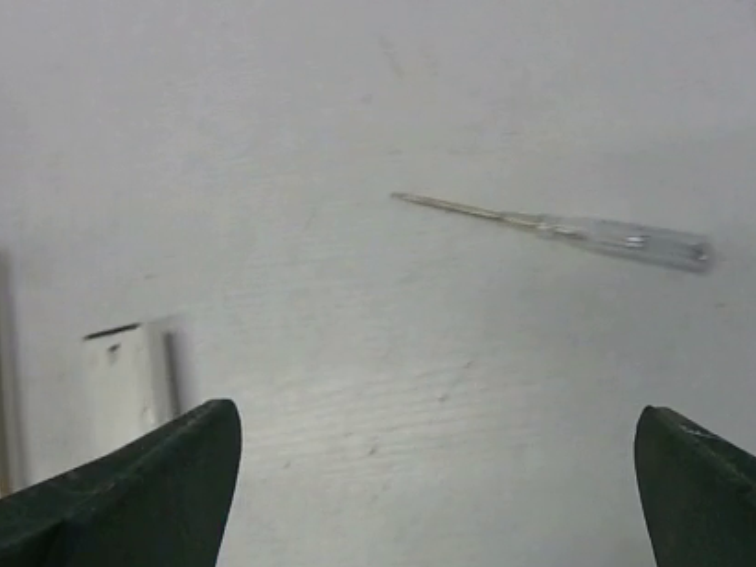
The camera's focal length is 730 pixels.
Operator: How far is the screwdriver at (663, 247) from my fingertips in inches? Leave out the unit.
Robot: 7.3
